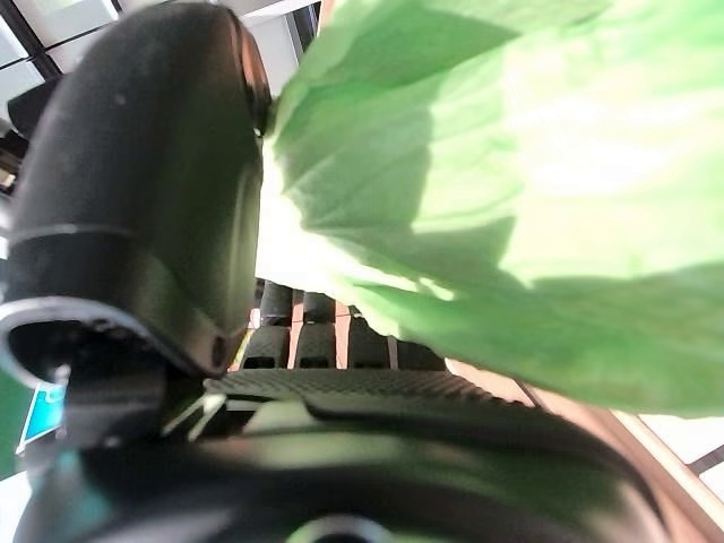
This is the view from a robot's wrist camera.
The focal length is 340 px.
the spot at 132,416 depth value (millimeters) = 48
the spot at 80,440 observed depth (millimeters) = 49
camera-to-spot at 648,422 distance (millimeters) = 310
the spot at 647,466 distance to camera (millimeters) = 299
